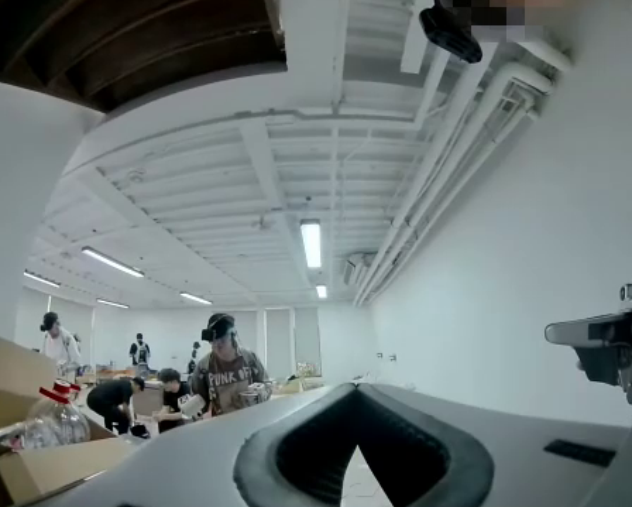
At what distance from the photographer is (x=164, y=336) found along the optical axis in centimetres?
395.5

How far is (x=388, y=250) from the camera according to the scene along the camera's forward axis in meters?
2.711

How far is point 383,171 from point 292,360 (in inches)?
155.62

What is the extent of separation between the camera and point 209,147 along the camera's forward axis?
1547 mm

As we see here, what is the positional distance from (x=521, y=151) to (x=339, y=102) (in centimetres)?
111.2

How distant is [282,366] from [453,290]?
12.577 feet

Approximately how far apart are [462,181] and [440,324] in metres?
1.491

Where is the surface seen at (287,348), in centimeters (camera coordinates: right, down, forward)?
(-66.4, 199.5, 428.9)

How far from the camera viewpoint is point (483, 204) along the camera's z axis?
1287 millimetres

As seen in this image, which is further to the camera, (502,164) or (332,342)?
(332,342)

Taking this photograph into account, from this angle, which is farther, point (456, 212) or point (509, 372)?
point (456, 212)

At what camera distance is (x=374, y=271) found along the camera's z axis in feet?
11.136

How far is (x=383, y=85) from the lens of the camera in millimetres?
942

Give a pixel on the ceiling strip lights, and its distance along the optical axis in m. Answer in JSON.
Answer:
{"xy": [309, 240], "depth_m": 2.239}

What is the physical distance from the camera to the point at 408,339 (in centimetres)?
282.0

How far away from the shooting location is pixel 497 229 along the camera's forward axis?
1151 millimetres

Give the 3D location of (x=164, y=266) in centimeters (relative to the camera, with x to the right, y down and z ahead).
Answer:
(-274.0, 16.7, 354.3)

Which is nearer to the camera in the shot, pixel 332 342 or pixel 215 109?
pixel 215 109
